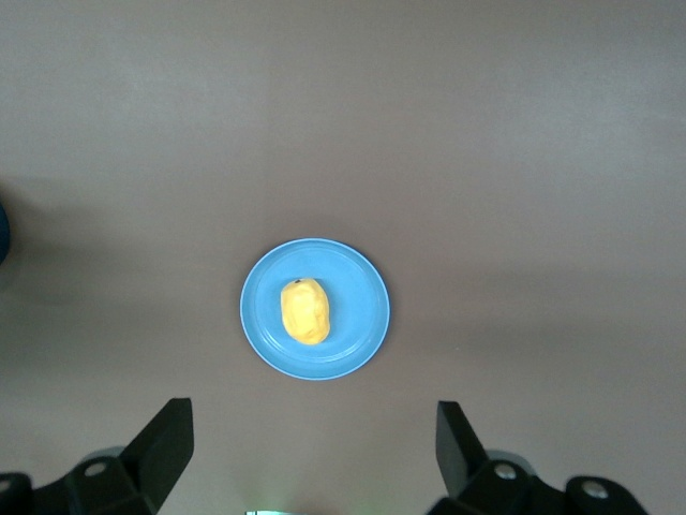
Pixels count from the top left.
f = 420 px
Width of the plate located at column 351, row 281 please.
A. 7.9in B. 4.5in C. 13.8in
A
